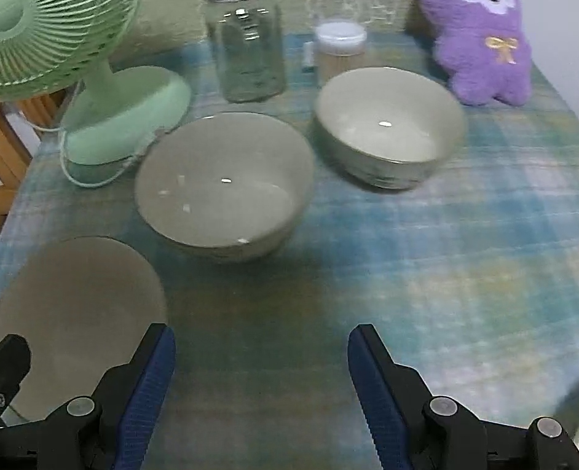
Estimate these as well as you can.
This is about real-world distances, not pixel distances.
How far is pixel (41,154) located from pixel (462,399)?
49.5 centimetres
How far is pixel (397,34) located from pixel (25,82)?
46.1 centimetres
How far is pixel (336,407) located from pixel (94,75)?
38.5 centimetres
